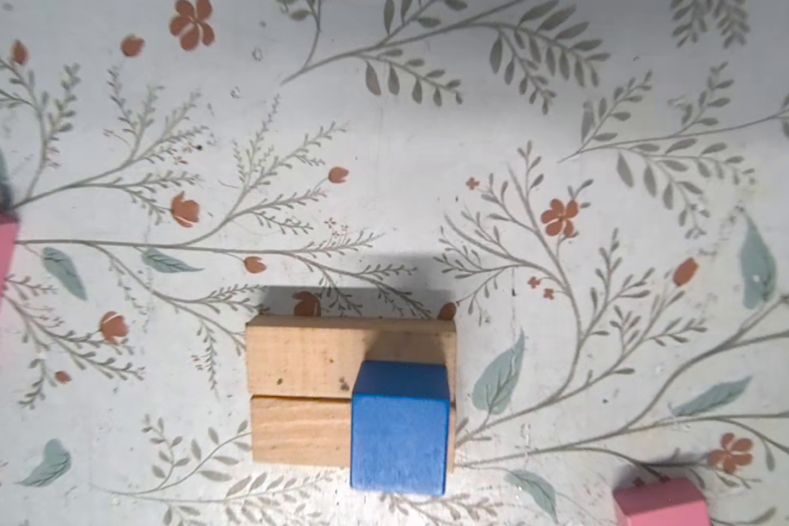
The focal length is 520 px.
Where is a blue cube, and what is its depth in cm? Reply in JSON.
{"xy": [399, 426], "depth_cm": 15.7}
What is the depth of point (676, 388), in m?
0.19
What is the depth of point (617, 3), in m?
0.17
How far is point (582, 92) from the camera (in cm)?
17.7
